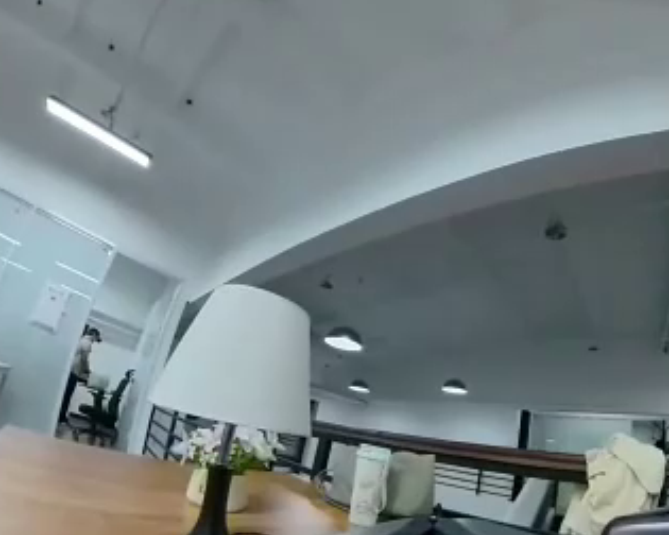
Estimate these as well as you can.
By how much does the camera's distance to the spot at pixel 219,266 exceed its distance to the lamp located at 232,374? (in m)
3.5 meters.

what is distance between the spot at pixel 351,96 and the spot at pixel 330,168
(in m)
0.7 meters.

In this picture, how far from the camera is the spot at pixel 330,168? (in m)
2.8 meters.

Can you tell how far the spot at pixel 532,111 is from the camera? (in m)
1.4 meters.

